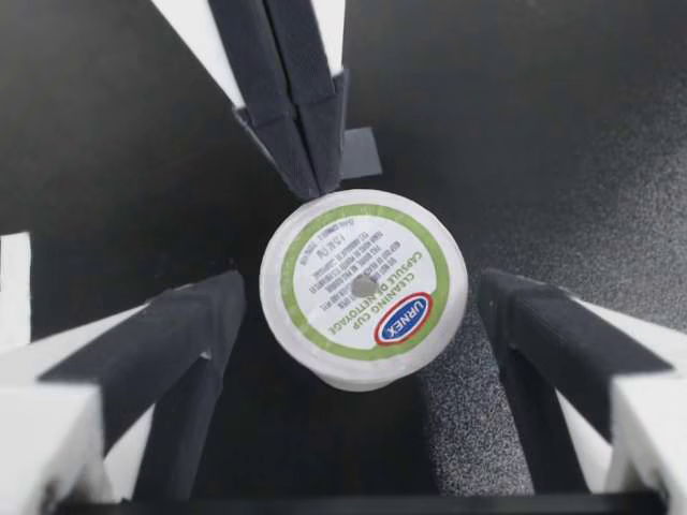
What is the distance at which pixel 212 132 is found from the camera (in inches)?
8.67

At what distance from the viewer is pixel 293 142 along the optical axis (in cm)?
16.0

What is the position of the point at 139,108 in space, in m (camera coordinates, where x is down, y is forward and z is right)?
(-0.047, 0.223, -0.074)

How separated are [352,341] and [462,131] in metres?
0.100

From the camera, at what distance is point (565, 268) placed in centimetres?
20.5

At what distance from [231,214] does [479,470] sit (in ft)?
0.339

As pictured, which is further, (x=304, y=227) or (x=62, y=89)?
(x=62, y=89)

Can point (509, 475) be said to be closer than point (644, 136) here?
Yes

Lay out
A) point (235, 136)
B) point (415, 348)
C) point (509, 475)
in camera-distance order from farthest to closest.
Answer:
1. point (235, 136)
2. point (509, 475)
3. point (415, 348)

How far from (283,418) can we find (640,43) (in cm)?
17.5

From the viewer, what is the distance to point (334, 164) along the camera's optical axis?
0.546 feet

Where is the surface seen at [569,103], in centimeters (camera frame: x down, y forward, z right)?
(-5.0, 22.8, 6.8)

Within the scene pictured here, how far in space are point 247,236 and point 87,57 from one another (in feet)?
0.287

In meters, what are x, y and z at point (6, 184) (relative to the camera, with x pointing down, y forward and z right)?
(-0.022, 0.211, -0.110)

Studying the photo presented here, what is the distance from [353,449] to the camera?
0.183 metres

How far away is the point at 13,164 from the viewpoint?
0.701ft

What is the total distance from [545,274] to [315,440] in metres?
0.083

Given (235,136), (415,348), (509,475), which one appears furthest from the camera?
(235,136)

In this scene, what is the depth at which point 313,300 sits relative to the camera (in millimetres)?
153

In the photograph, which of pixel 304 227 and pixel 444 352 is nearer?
pixel 304 227

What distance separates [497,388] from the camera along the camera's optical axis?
19.0 cm

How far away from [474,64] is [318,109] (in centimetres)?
9.6

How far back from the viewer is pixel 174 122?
22.1cm
